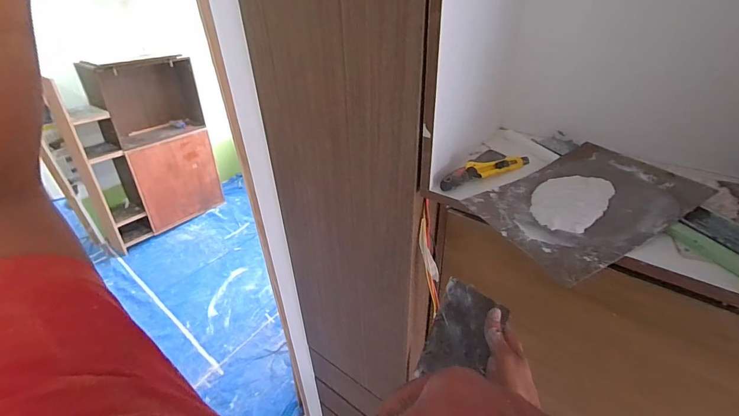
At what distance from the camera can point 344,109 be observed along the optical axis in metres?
0.76

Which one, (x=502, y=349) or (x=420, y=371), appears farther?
(x=420, y=371)

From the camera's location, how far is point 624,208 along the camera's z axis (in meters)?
0.61

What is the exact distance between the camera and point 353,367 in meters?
1.33

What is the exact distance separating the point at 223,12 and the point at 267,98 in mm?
207

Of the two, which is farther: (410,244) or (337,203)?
(337,203)

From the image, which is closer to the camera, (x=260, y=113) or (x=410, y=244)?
(x=410, y=244)

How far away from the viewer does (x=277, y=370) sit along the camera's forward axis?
7.607ft

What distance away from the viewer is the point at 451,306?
53.0 centimetres

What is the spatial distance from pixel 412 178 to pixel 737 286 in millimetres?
493

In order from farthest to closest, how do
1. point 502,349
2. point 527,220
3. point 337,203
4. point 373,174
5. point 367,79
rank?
point 337,203, point 373,174, point 367,79, point 527,220, point 502,349

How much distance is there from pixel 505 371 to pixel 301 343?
1.24m

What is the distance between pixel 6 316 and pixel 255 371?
2.38 metres

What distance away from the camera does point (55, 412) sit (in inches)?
7.00

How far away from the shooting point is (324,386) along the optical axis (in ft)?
5.20

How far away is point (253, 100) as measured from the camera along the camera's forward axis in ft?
3.06

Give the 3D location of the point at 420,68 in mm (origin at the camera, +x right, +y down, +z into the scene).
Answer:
(83, -231, 603)

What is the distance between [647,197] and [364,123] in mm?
520

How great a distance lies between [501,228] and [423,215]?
0.701 ft

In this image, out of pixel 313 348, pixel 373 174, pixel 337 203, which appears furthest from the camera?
pixel 313 348

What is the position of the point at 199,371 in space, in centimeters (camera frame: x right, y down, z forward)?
(-107.4, 103.3, 230.8)

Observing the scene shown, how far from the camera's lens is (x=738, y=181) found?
66.7 cm

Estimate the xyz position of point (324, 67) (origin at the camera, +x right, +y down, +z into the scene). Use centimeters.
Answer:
(-9.0, -28.5, 73.8)
